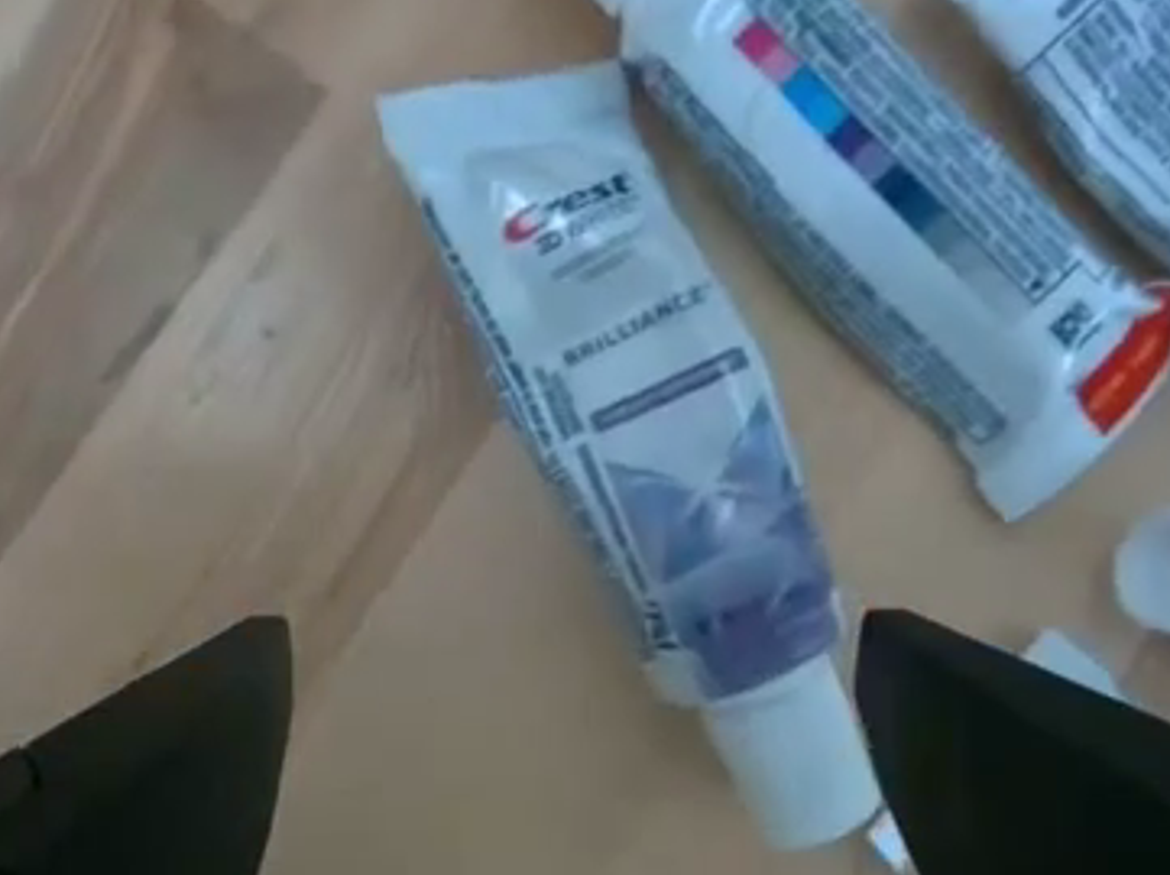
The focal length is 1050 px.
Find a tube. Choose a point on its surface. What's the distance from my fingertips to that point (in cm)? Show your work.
Where the fingertips would meet: pixel (592, 645), depth ≈ 11.0 cm
Tube: pixel (627, 367), depth ≈ 12.1 cm
Forward = object depth − fingertip depth = 12.1 − 11.0 = 1.1 cm
Right of the fingertips ≈ 0.5 cm
Down from the fingertips ≈ -3.0 cm
Distance = √(forward² + right² + down²) = √(1.1² + 0.5² + (-3.0)²) = 3.2 cm
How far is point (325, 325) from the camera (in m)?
0.14
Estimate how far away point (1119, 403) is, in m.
0.13
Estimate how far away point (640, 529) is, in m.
0.12
